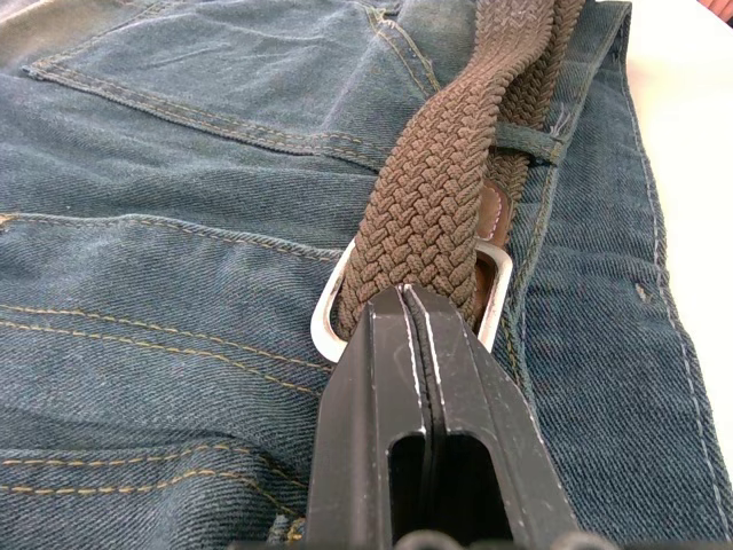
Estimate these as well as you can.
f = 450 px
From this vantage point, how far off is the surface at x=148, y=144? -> 16.6 cm
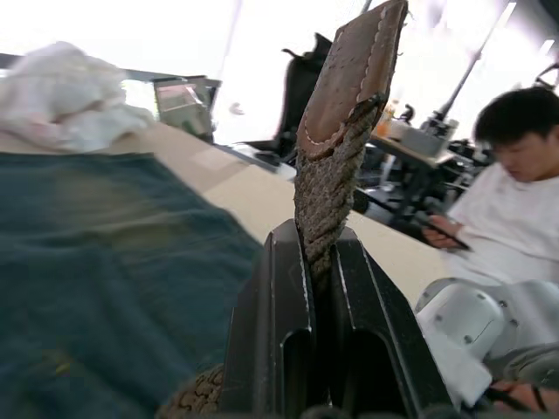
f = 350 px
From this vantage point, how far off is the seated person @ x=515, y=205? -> 98.7 cm
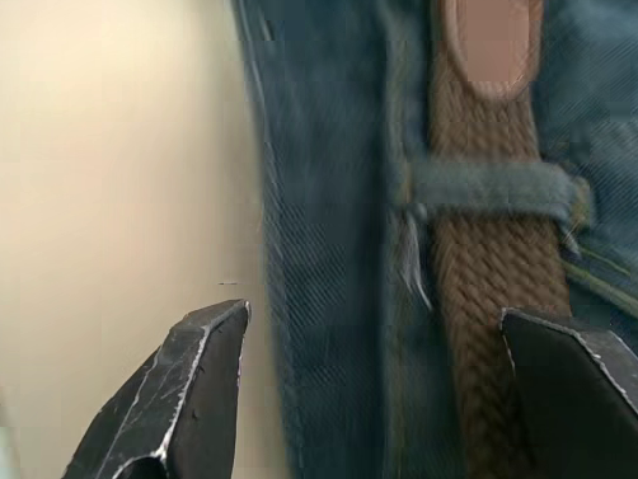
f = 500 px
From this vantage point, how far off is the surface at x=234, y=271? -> 11.7 cm
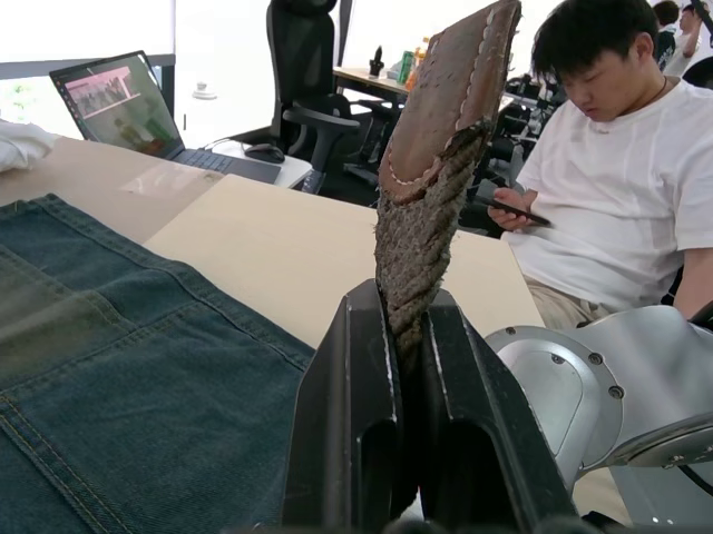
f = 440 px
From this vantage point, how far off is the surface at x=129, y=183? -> 53.2 cm
